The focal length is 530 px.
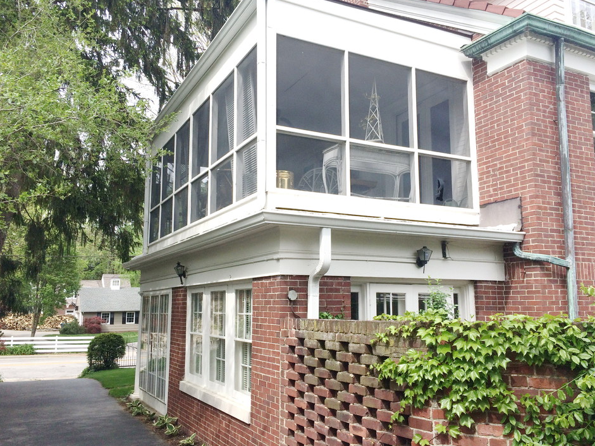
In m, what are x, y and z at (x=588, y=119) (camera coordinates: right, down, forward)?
(4.12, -1.47, 7.59)

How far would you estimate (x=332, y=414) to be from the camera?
4906 millimetres

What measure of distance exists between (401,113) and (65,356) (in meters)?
30.5

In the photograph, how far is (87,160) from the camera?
11835 millimetres

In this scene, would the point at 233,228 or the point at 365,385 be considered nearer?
the point at 365,385

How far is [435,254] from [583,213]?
215cm

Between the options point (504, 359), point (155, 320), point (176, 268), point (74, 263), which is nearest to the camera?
point (504, 359)

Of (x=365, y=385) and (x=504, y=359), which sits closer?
(x=504, y=359)

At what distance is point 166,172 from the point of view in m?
11.1

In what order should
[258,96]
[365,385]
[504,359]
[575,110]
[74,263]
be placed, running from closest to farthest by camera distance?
[504,359], [365,385], [258,96], [575,110], [74,263]

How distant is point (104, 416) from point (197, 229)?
506 centimetres

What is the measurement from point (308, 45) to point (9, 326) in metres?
54.4

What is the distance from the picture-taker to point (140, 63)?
45.4ft

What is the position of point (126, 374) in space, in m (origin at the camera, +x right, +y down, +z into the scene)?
(-6.06, 5.40, 18.82)

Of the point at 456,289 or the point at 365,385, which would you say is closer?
the point at 365,385

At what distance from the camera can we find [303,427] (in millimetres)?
5308

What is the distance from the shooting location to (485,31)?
28.0 feet

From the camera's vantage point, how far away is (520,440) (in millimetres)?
3463

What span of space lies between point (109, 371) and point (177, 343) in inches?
511

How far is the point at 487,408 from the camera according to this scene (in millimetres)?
3580

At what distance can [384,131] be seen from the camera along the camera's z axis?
23.4 ft

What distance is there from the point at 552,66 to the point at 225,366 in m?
6.11

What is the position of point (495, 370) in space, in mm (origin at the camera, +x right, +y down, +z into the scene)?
(1331, 993, 3582)
